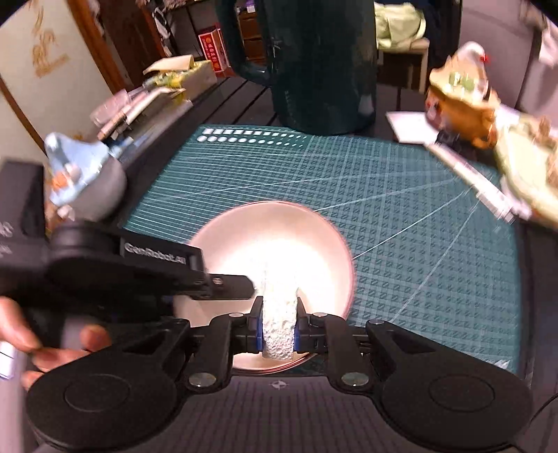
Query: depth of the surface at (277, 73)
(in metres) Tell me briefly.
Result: The distance from the camera to the surface at (277, 73) is 0.269 m.
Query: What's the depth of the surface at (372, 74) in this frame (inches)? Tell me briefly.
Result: In this image, the depth of the surface at (372, 74) is roughly 10.1 in.
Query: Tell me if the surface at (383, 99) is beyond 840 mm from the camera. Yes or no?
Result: No.
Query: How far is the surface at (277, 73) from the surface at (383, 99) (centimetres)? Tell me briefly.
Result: distance from the surface at (277, 73) to the surface at (383, 99) is roughly 19.1 cm
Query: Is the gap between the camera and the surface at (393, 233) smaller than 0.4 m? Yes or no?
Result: Yes.
